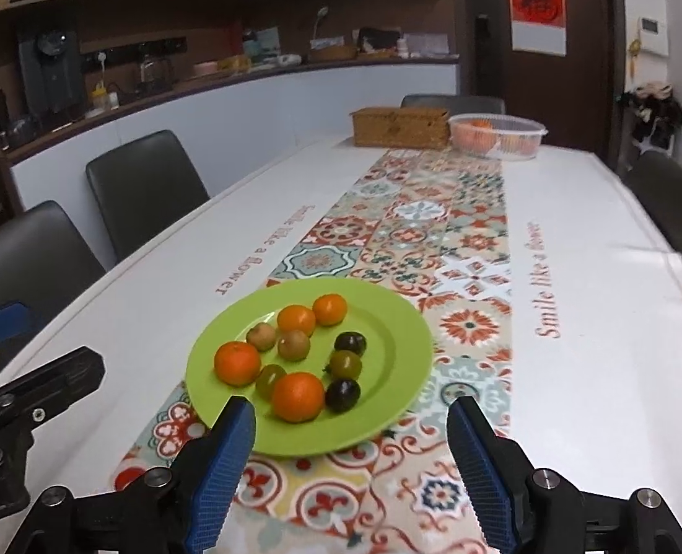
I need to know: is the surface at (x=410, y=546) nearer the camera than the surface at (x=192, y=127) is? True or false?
True
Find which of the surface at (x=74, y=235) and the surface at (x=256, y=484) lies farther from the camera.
The surface at (x=74, y=235)
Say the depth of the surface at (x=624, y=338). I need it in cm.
31.3 cm
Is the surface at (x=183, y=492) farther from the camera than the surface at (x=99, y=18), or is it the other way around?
The surface at (x=99, y=18)
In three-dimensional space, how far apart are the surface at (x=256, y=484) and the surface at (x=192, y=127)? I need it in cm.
137.9 cm
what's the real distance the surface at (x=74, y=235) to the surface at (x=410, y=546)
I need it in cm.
94.4 cm
